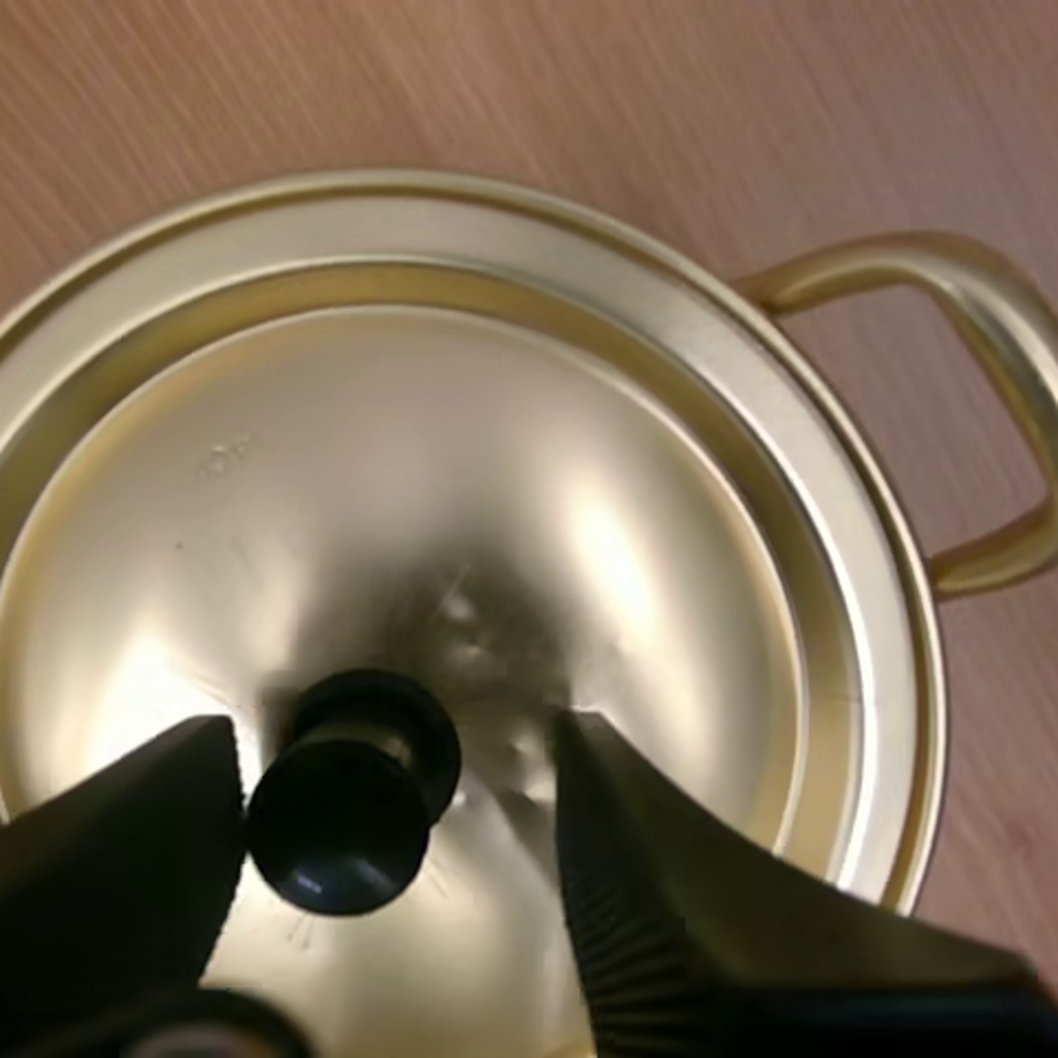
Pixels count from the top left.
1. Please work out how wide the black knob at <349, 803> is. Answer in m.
0.019 meters
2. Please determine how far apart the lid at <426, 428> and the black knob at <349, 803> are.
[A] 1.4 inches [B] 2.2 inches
B
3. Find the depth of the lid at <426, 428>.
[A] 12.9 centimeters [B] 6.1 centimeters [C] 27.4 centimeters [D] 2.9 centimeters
A
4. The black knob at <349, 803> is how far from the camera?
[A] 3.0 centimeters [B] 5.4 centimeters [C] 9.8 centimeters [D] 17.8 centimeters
C
